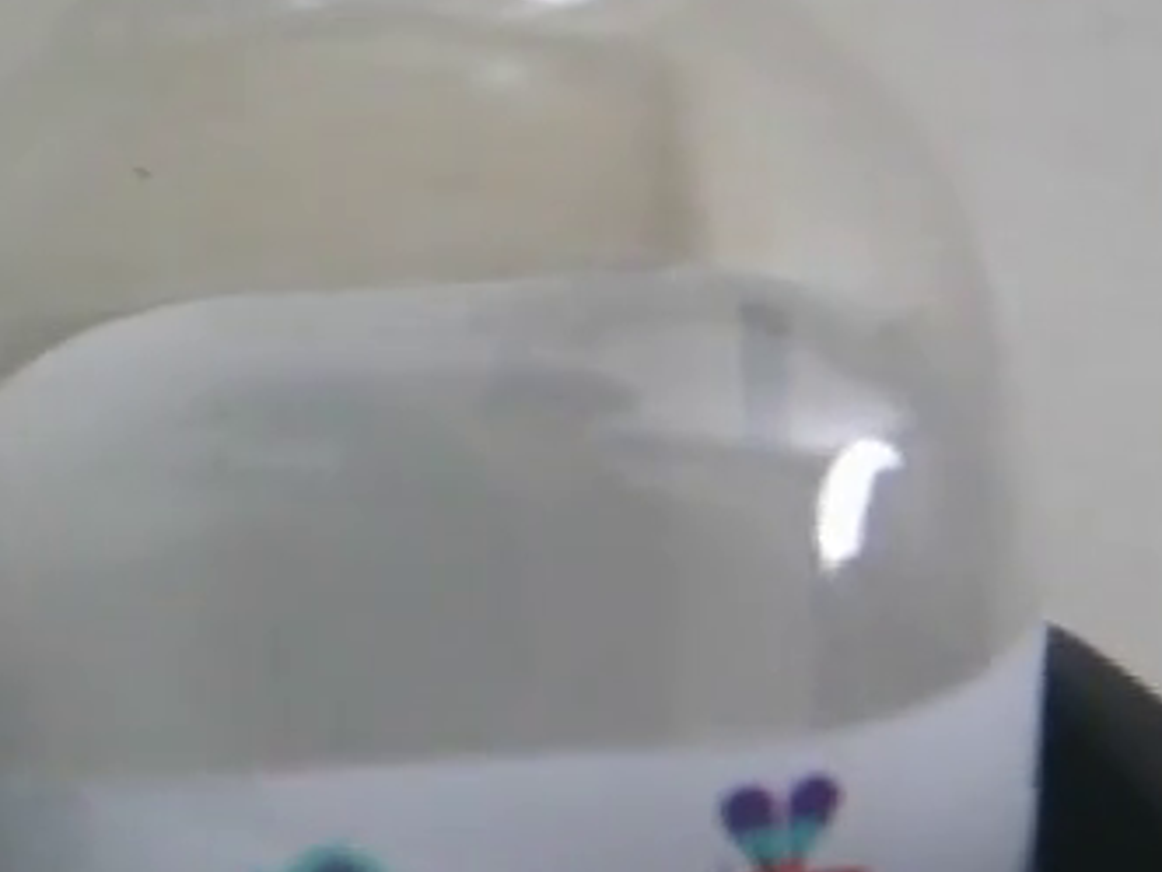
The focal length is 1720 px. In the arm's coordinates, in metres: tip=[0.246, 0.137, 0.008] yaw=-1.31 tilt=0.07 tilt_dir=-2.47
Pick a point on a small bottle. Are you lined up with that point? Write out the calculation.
Small bottle: pixel (575, 828)
Spot straight below the gripper: (486, 540)
Error right in the image ≈ 0.001 m
Error up in the image ≈ 0.024 m, after correcting for the viewing angle (in raw pixels, the point is below the landing spot)
Image right, in the arm's axes = (cos(yaw), sin(yaw)) = (cos(-1.31), sin(-1.31)) = (0.258, -0.966)
Image up, in the arm's axes = (-sin(yaw), cos(yaw)) = (0.966, 0.258)
Move = error right * image right + error up * image up = 0.001 * (0.258, -0.966) + 0.024 * (0.966, 0.258) = (0.023, 0.005) m
Goal = tip + move = (0.246, 0.137) + (0.023, 0.005) = (0.269, 0.142) m
Length of the move = sqrt(0.023^2 + 0.005^2) = 0.024 m
Lined up (within 0.02 m)? 0.024 >= 0.02, so no
